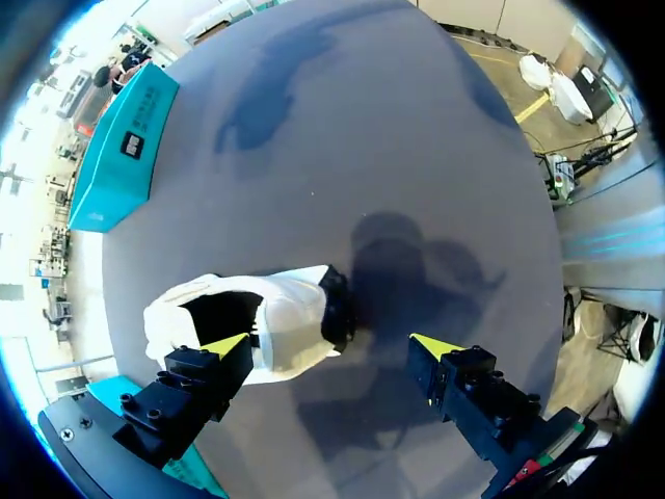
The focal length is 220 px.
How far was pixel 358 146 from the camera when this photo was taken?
0.23 m

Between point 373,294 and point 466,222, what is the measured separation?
12.4 cm

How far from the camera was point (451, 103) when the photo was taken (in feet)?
0.68

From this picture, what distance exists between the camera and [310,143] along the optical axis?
9.57 inches

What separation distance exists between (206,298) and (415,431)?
10.75 inches

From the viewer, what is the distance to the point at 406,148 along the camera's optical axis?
0.713ft

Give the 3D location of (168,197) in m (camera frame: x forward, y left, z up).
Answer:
(0.296, 0.281, 0.100)

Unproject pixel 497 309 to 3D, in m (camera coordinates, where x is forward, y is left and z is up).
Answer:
(0.182, -0.180, -0.059)

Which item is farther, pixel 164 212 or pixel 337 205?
pixel 164 212

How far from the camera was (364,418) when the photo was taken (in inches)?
7.98

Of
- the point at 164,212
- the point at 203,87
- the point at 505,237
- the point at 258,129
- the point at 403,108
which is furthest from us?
the point at 203,87

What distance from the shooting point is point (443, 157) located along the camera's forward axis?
207 mm

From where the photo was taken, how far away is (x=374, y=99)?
0.23m

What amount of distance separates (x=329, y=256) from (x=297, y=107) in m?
0.21

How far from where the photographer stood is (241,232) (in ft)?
0.83

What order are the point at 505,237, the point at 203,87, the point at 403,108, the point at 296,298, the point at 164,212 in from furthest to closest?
the point at 203,87 > the point at 164,212 > the point at 403,108 > the point at 505,237 > the point at 296,298

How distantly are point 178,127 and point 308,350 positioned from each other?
48.3cm

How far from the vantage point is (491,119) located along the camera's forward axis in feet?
0.63

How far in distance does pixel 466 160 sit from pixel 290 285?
230mm

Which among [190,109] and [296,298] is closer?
[296,298]

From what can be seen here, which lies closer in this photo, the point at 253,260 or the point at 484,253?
the point at 484,253

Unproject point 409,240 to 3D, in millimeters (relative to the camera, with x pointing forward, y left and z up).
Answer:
(210, -79, 14)

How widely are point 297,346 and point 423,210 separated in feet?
0.58
